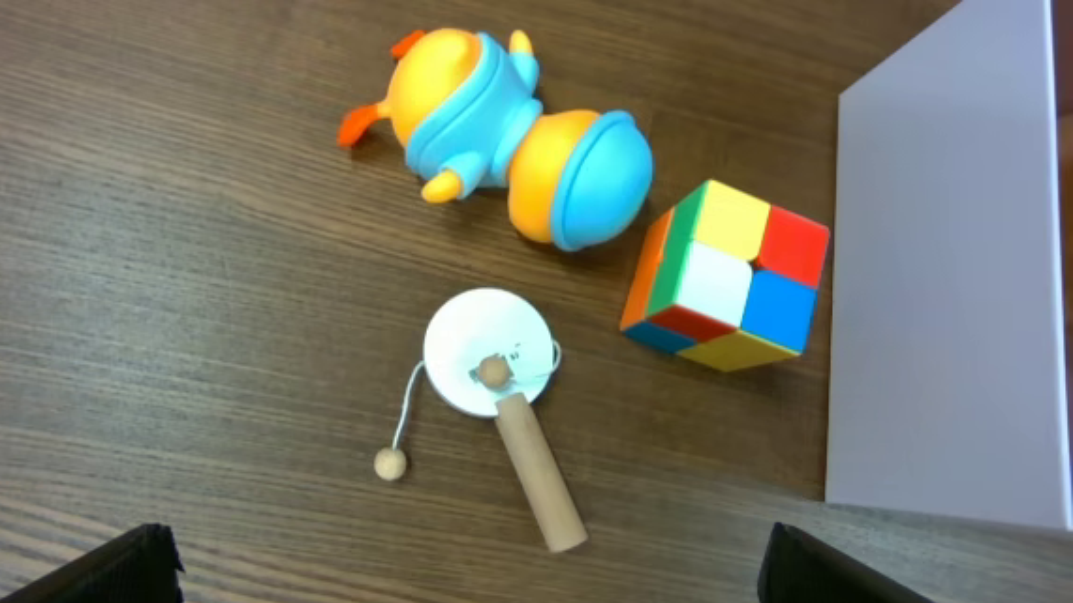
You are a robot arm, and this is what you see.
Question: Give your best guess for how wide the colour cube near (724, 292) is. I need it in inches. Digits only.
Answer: 2.6

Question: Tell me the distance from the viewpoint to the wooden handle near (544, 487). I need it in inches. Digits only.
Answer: 8.7

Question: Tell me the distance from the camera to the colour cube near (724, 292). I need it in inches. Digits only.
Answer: 8.2

